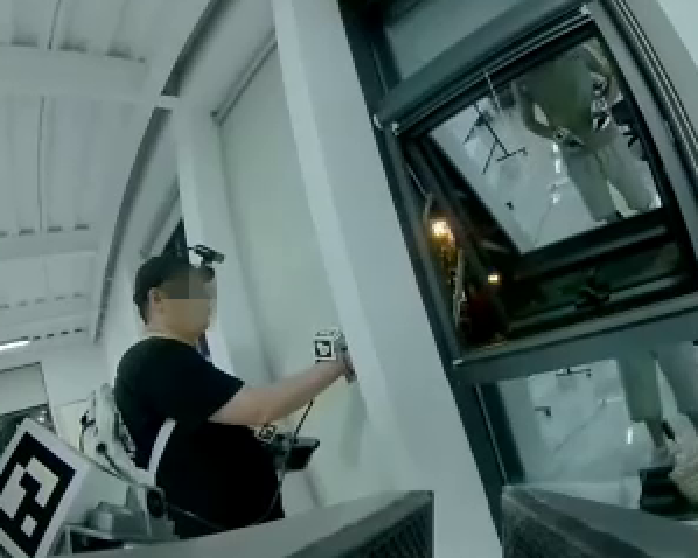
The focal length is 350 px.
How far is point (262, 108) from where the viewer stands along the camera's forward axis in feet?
5.048

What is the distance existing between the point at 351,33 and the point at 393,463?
141.7cm

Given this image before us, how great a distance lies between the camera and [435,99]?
97.2cm

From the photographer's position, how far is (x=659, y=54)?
47.9 centimetres

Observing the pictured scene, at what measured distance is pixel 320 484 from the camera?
4.481ft

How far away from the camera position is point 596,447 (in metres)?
0.912

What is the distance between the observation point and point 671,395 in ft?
2.429

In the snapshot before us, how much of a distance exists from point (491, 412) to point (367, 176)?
825mm

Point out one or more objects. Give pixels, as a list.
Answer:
- window (563, 194)

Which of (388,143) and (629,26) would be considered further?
(388,143)

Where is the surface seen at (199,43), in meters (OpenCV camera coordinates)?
(-0.778, -1.134, 1.634)

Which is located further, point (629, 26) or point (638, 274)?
point (638, 274)

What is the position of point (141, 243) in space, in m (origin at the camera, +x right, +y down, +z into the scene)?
(-1.762, -0.314, 3.015)

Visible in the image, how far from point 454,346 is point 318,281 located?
535 millimetres

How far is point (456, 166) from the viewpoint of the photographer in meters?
1.319

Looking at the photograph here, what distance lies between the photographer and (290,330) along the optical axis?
4.704 feet

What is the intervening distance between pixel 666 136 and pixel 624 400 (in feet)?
2.672

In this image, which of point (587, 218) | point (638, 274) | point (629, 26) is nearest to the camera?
point (629, 26)
